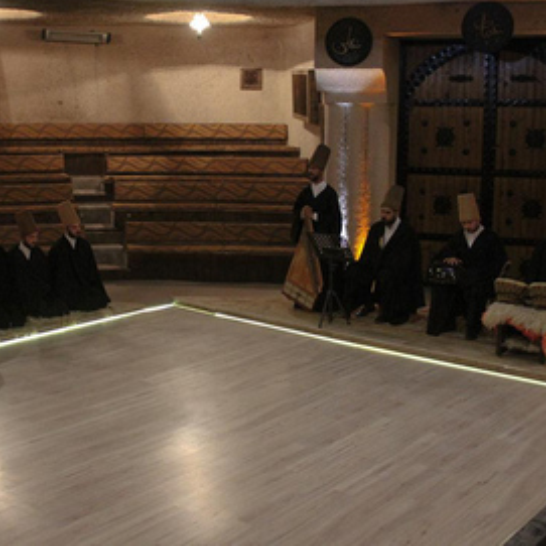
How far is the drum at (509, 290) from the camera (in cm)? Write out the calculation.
Endpoints: (494, 290), (527, 290)
Actual span ≈ 27.5 cm
Span in the image = 527 - 494 = 33 px
Focal length ≈ 910 px
Depth = focal length × actual span / span in the image = 910 × 27.5 / 33 = 758.3 cm
